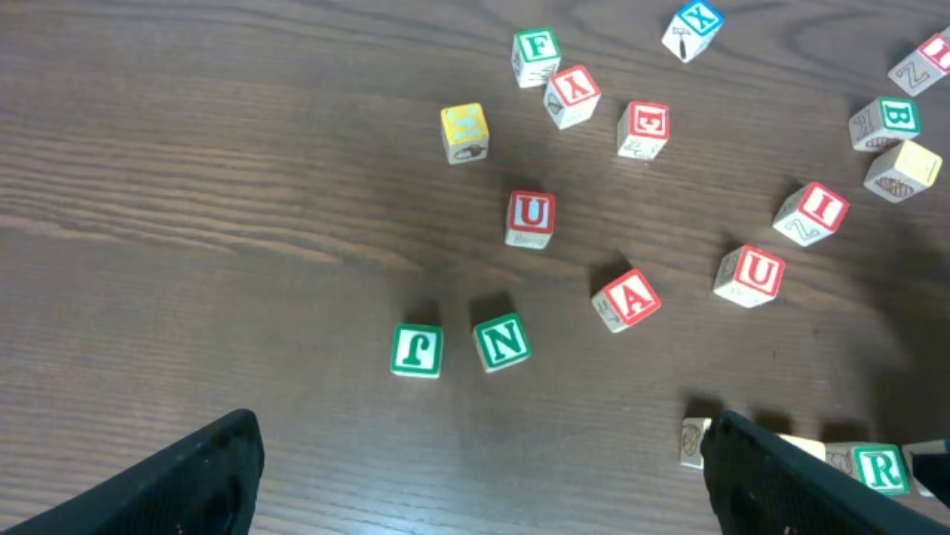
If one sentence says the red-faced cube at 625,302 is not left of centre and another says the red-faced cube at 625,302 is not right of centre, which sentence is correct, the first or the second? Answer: the first
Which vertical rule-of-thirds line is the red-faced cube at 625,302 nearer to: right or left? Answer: right
